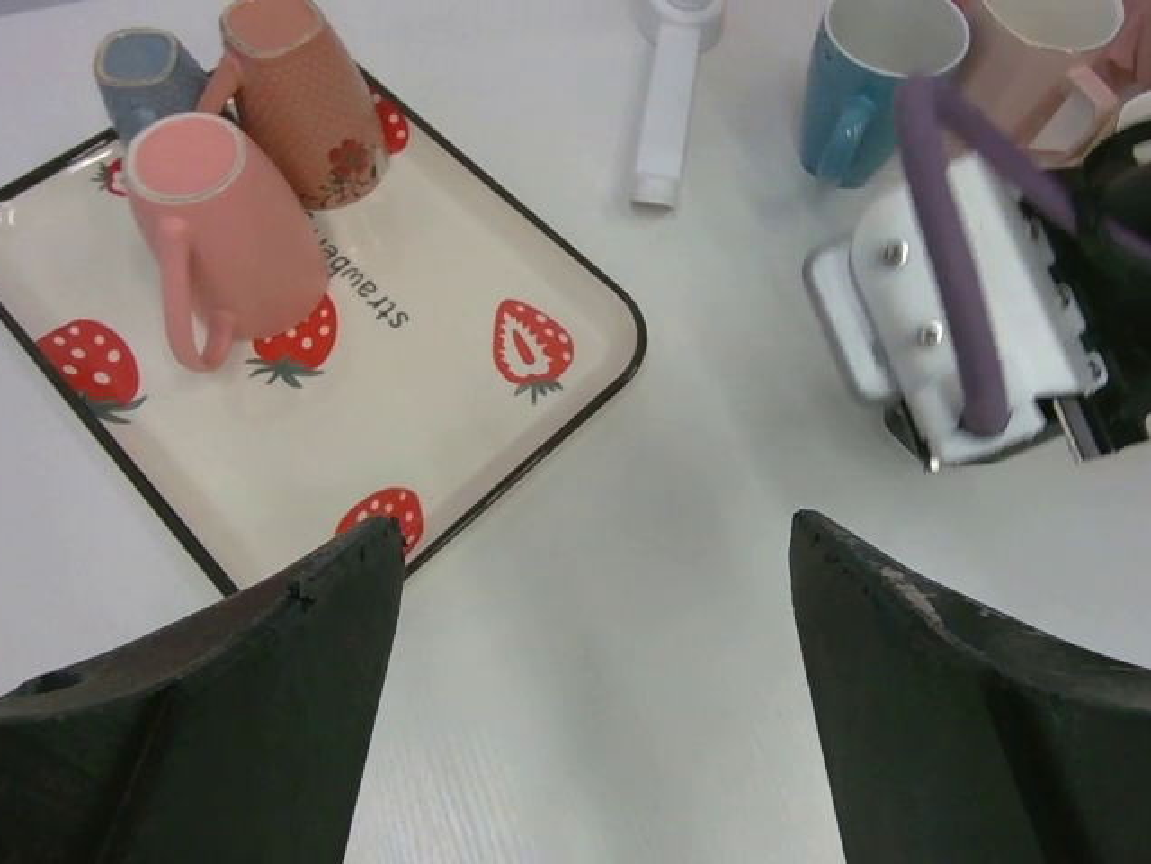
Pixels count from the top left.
1. Is the pink mug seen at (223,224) over 150 millimeters across? (Y/N)
N
2. If you start at the pink mug and move toward the strawberry-printed tray seen at (387,413) in the picture, do you go down or up?
down
3. Identify the direction, left or right, in which the pink mug must move to be horizontally centred in the picture.
right
4. Which way must the strawberry-printed tray seen at (387,413) move to be centred horizontally in the photo, right or left?
right
